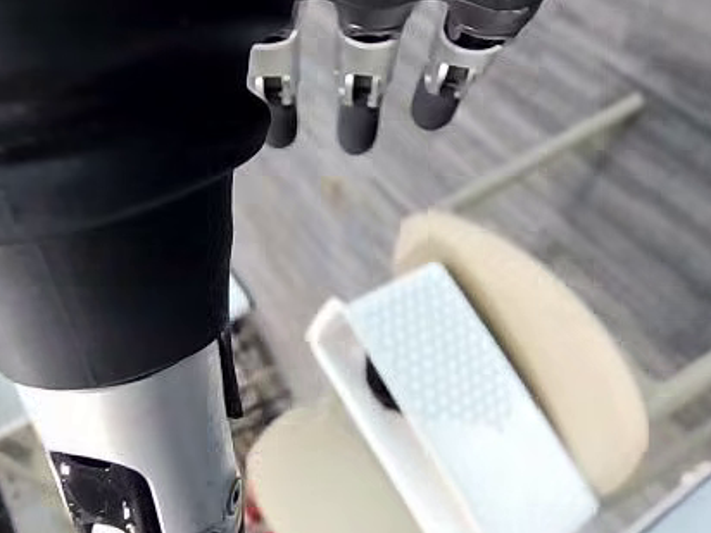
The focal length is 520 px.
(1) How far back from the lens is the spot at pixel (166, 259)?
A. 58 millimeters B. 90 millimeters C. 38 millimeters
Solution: A
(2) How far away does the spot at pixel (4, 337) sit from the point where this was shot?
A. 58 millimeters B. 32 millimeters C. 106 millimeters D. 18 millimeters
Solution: A
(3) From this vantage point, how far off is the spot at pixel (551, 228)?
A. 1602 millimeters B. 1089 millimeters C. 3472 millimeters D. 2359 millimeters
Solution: B
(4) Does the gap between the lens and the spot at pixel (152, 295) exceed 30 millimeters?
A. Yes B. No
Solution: A
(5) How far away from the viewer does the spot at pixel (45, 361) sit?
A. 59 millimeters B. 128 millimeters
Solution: A
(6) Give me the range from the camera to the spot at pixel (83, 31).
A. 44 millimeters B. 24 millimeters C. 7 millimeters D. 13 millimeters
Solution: A
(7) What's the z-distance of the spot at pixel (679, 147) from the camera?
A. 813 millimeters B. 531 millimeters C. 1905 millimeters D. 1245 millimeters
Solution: A
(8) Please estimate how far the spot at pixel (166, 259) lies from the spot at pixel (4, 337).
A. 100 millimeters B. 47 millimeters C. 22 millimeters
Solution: C
